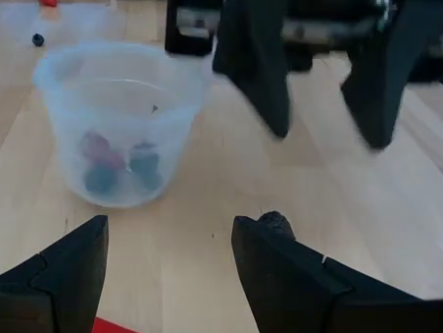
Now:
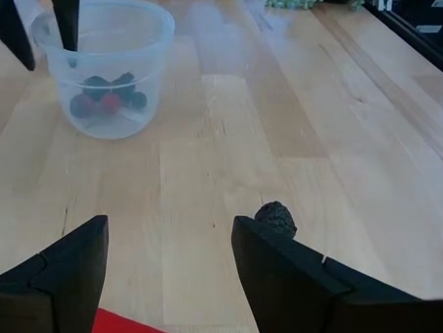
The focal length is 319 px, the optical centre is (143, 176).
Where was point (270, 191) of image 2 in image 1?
[269, 201]
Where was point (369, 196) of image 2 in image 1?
[367, 207]
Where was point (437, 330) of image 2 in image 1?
on the gripper
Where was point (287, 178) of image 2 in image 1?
[286, 188]
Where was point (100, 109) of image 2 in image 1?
hidden
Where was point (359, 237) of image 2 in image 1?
[358, 248]
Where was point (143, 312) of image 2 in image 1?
[143, 324]
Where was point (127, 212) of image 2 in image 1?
[128, 223]
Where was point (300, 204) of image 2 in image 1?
[299, 215]
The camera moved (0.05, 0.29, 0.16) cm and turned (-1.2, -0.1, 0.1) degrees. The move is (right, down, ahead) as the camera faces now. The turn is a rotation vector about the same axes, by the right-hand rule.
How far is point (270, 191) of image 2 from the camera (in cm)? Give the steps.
Same point in image 1: (269, 201)
Lens distortion: small
With the camera's turn undone = (269, 201) rotated by (1.2, 0.1, -0.1) degrees = (270, 194)
Disparity in y = 194 - 191 = 3 px, too small to triangulate
Estimated depth ≈ 23.7 cm
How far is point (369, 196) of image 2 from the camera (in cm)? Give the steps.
Same point in image 1: (367, 207)
Lens distortion: small
With the camera's turn undone = (367, 207) rotated by (1.2, 0.1, -0.1) degrees = (367, 200)
Disparity in y = 200 - 196 = 4 px, too small to triangulate
Estimated depth ≈ 23.4 cm
